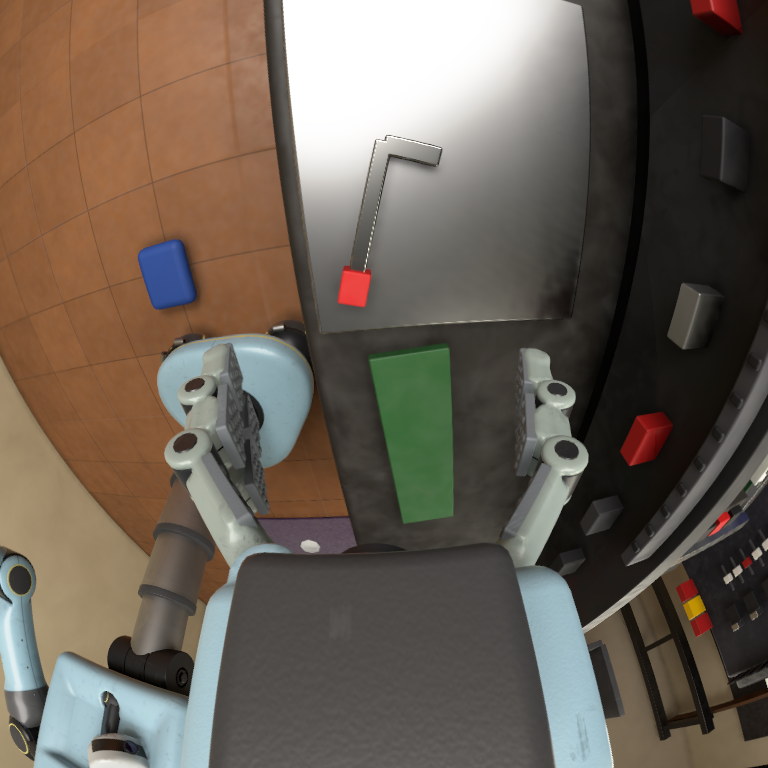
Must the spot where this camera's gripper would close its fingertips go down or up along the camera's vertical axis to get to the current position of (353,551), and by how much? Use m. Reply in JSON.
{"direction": "down", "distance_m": 0.024}

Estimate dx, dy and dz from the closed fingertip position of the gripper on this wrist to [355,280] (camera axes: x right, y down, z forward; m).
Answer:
(-0.022, -0.081, 0.130)

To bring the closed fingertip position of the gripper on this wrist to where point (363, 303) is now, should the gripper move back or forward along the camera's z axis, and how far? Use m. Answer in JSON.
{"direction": "forward", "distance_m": 0.142}

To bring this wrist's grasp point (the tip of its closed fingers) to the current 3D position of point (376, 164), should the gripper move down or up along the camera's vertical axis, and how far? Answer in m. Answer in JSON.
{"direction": "up", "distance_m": 0.162}

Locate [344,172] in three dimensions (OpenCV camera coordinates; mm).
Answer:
(-31, -167, 239)

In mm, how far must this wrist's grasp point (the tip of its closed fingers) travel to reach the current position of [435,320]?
190

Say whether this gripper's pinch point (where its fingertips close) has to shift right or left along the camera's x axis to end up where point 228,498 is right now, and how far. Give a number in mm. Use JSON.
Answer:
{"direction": "left", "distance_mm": 34}

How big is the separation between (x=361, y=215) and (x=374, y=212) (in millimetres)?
10

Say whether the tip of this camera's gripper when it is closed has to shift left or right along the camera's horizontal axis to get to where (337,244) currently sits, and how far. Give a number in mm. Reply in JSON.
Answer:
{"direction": "left", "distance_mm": 37}

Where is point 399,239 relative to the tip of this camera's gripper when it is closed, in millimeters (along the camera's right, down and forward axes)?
(15, -117, 128)

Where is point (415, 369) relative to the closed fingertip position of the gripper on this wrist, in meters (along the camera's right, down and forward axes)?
(0.033, -0.011, 0.200)

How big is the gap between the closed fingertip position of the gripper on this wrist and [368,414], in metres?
0.250

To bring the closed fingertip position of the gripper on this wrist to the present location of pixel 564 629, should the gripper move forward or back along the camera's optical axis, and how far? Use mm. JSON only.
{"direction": "back", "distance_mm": 106}

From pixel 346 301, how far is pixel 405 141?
0.461 ft

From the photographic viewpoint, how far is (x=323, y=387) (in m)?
0.369

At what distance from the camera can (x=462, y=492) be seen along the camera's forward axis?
0.490 metres

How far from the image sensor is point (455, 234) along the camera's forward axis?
0.273 meters

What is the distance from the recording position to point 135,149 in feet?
2.291

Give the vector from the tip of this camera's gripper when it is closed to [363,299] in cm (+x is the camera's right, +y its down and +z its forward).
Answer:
(-1.6, -6.7, 14.0)
